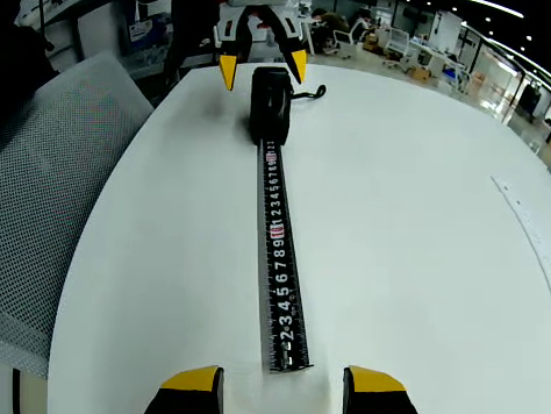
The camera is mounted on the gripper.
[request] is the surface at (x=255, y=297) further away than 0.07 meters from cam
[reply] Yes.
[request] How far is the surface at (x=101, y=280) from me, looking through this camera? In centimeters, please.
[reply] Roughly 15.9 centimeters.
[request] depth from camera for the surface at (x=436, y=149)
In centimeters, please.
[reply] Roughly 32.3 centimeters.
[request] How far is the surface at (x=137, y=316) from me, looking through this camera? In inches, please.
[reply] Roughly 5.6 inches.
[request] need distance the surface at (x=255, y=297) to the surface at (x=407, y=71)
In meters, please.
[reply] Roughly 4.502 meters.
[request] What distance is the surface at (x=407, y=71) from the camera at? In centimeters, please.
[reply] Roughly 326.2 centimeters.
